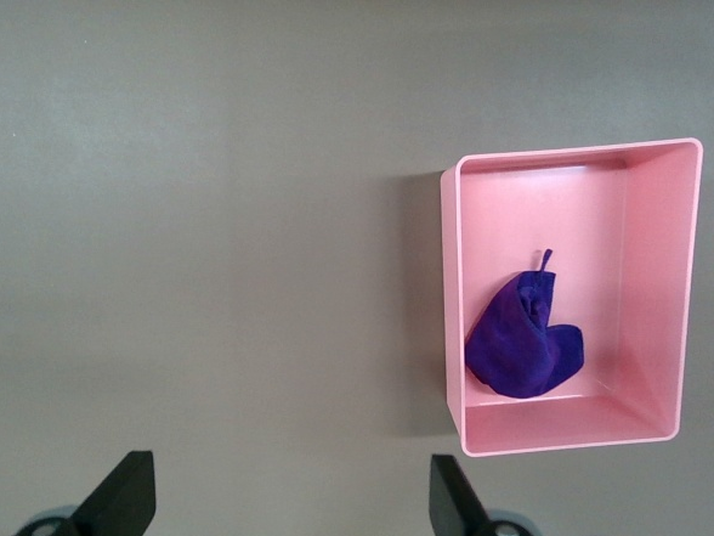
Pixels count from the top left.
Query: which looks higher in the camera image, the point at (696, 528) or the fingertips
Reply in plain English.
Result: In the camera image, the fingertips appear higher than the point at (696, 528).
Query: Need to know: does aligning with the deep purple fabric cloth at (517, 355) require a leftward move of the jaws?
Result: no
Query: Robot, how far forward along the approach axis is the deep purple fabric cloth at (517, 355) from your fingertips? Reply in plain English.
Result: 14.5 inches more.
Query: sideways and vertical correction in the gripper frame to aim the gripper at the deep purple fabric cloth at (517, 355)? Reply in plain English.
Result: Go 9.1 inches right and 2.1 inches down.
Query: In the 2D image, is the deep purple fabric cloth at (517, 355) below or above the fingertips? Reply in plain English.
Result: In the 2D image, the deep purple fabric cloth at (517, 355) is above the fingertips.
